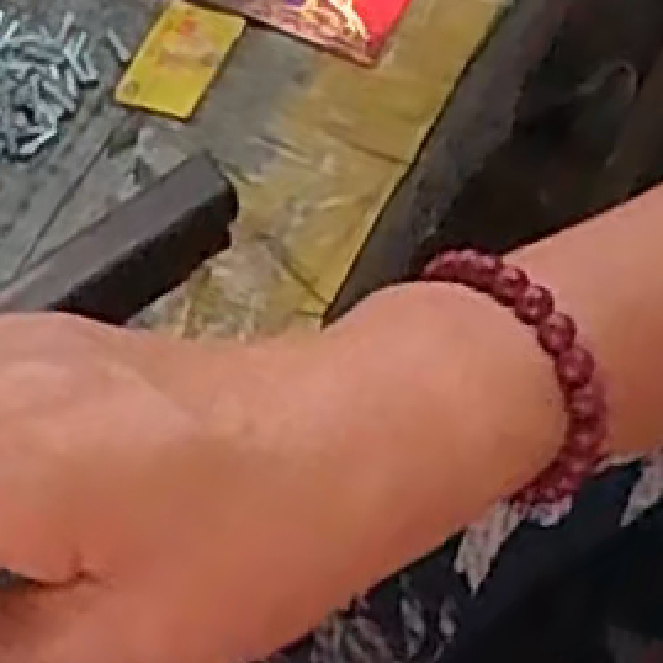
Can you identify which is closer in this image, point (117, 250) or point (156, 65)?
point (117, 250)

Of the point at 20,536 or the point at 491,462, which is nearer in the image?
the point at 20,536

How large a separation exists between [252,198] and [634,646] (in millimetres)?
186

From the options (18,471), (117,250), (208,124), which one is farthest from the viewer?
(208,124)

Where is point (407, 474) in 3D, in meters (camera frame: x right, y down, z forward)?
(0.015, 0.028, 0.285)

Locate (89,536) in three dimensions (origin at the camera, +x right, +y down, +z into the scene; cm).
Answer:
(-4.4, 3.7, 26.6)

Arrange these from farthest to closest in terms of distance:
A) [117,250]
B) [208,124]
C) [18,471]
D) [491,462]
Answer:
[208,124] > [117,250] > [491,462] > [18,471]

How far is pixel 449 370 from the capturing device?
0.979 ft

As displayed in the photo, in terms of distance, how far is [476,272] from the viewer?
319 mm

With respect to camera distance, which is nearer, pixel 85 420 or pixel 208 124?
pixel 85 420

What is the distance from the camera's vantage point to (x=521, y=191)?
833 millimetres

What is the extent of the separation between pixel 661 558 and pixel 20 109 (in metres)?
0.241

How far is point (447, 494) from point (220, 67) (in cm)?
18.5

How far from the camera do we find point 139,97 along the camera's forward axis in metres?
0.421

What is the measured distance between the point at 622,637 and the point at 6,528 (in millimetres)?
252

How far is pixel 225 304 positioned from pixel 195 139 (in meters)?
0.057

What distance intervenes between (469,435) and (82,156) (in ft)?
0.557

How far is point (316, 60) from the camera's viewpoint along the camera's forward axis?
1.419ft

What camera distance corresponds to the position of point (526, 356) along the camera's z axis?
0.302 metres

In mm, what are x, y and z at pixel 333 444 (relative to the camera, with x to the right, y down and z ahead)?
(0, 22, 281)

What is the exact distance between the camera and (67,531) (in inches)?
10.41

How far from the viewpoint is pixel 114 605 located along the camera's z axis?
274mm

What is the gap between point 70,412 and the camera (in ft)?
0.878
